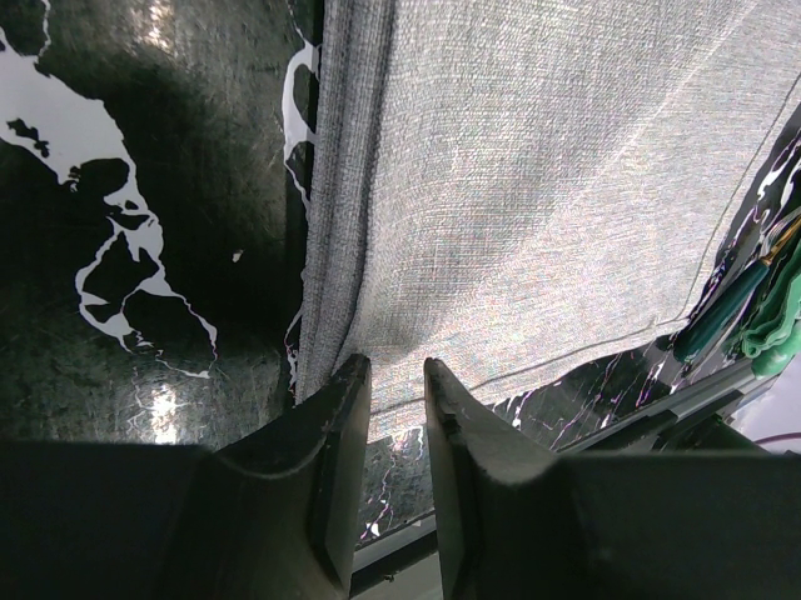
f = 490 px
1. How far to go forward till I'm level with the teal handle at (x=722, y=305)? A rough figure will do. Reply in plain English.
The along-axis distance from the fingertips to the teal handle at (x=722, y=305) works out to 13 cm.
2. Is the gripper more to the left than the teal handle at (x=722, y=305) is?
yes
